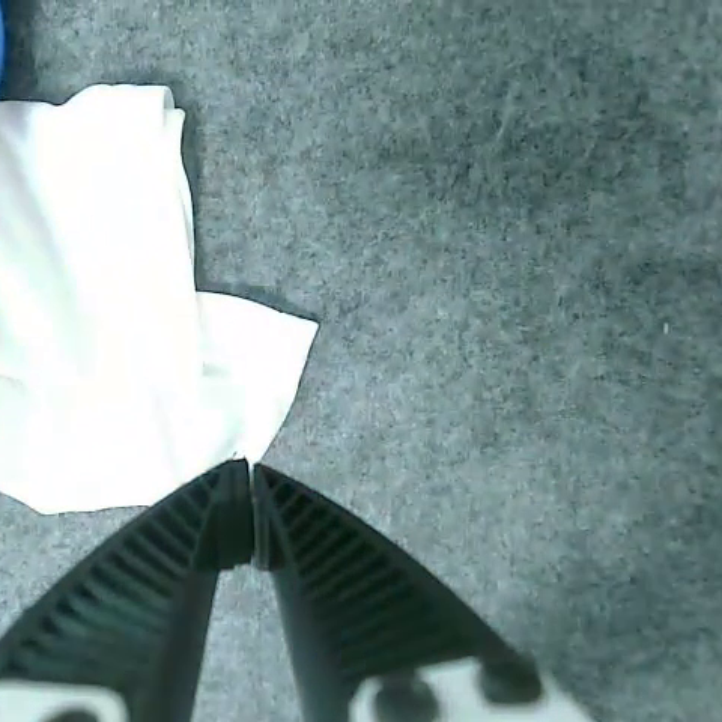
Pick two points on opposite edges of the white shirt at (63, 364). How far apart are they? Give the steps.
Real size: about 13.3 cm
Opposite edges: (58, 105), (66, 511)
Apparent size = sqrt((66 - 58)^2 + (511 - 105)^2) = 406 px
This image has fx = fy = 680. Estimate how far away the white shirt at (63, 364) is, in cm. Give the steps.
Distance from the camera = focal length * real size / apparent size = 680 * 13.3 / 406 = 22.3 cm
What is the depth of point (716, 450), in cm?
22.4
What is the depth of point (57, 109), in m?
0.21
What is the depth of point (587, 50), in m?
0.20
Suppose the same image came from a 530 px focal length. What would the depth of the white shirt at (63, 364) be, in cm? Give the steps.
Distance from the camera = focal length * real size / apparent size = 530 * 13.3 / 406 = 17.4 cm
